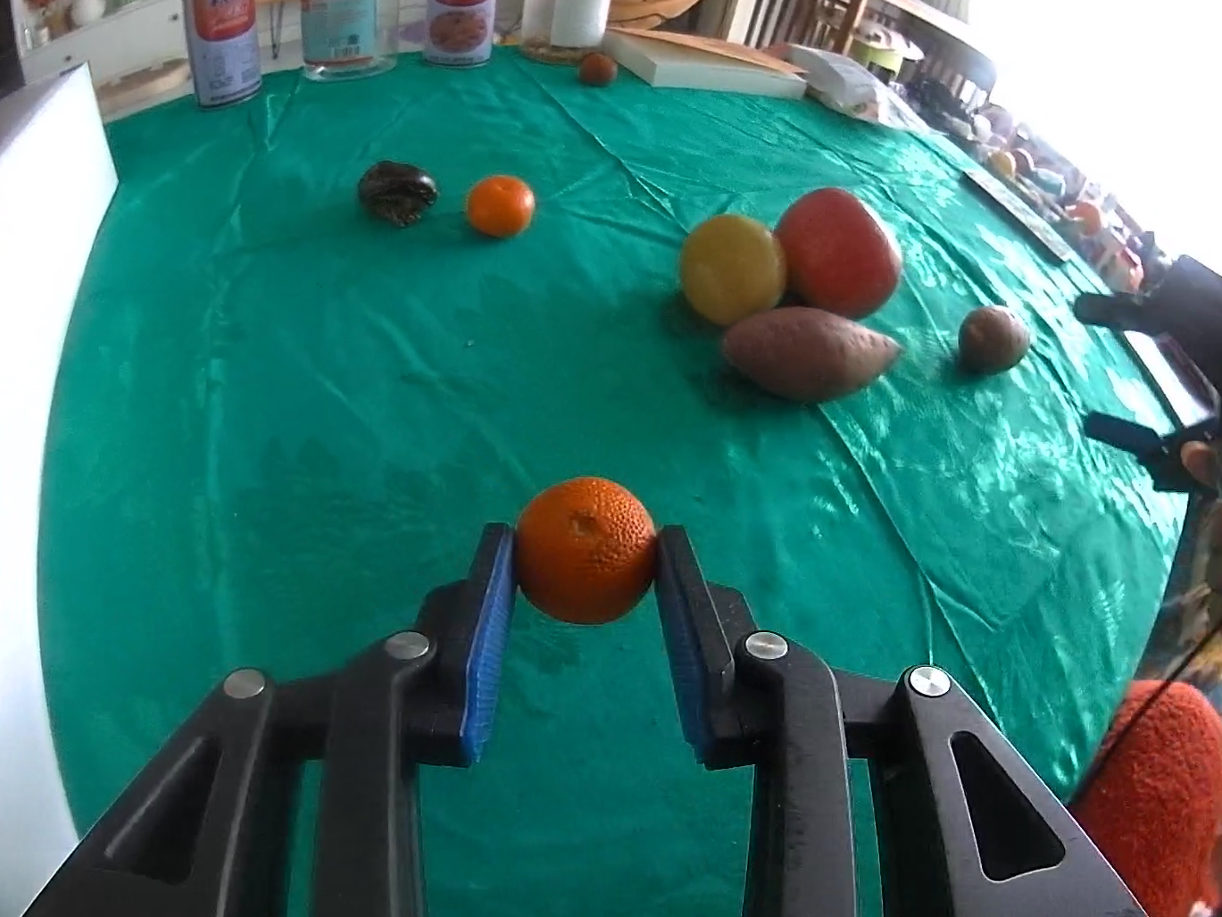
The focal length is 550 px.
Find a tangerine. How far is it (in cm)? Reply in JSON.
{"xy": [586, 550], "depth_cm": 10.8}
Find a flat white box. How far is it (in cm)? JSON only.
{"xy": [710, 68], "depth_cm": 45.9}
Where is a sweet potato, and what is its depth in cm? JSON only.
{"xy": [808, 354], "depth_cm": 19.9}
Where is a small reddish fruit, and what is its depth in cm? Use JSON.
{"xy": [598, 68], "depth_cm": 41.6}
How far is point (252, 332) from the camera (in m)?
0.20
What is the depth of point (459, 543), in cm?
16.4
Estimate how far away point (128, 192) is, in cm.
25.6
